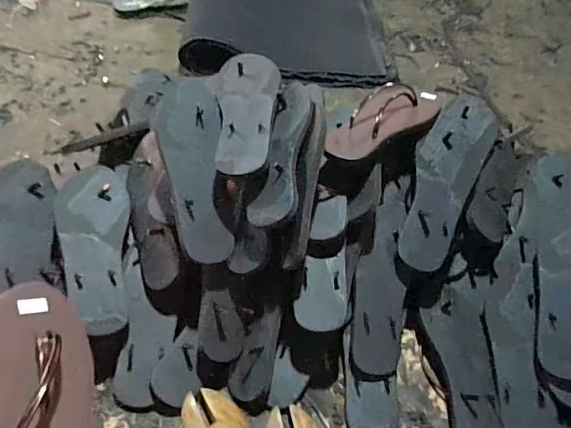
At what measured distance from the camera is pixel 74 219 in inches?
26.11

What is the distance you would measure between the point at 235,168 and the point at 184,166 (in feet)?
0.235

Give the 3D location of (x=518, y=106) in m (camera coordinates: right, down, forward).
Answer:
(0.622, -0.287, 1.214)

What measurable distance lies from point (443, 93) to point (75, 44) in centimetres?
95.8

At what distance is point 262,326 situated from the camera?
644 mm

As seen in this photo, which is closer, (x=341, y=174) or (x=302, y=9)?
(x=341, y=174)

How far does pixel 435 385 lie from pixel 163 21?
1.142 m

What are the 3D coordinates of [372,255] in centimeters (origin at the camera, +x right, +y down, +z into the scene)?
(12.8, 6.1, 68.1)

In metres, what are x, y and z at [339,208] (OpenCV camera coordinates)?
(0.078, -0.008, 0.661)

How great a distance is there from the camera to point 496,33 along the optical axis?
1403 mm

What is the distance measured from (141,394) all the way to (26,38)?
1.015 meters

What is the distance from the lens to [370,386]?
0.646 metres

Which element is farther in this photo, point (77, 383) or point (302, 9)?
point (302, 9)

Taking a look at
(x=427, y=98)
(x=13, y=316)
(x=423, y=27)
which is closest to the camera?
(x=13, y=316)

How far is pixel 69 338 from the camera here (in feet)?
1.366

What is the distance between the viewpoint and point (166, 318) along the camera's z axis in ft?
2.195

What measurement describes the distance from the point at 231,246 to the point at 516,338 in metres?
0.431

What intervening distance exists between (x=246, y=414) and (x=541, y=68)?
4.235 ft

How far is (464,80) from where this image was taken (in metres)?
1.215

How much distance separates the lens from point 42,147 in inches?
37.56

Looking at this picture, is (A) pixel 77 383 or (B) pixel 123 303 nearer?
(A) pixel 77 383

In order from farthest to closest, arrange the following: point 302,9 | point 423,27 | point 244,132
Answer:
point 423,27 → point 302,9 → point 244,132

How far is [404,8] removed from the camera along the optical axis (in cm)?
146.1
